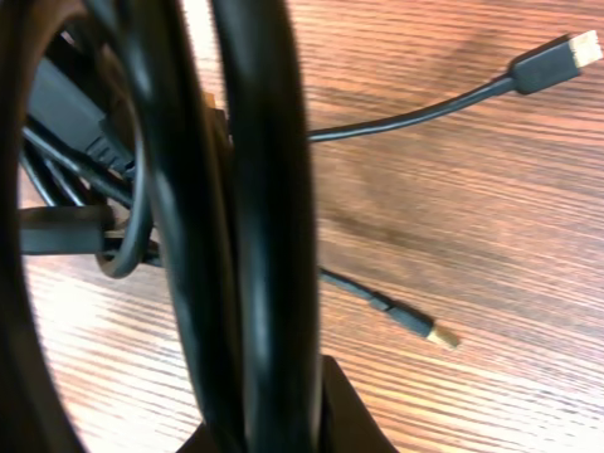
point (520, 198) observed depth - 19.1 centimeters
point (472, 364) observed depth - 21.3 centimeters
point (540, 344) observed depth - 20.3 centimeters
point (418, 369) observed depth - 21.9 centimeters
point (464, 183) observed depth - 19.5 centimeters
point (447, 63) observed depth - 18.6 centimeters
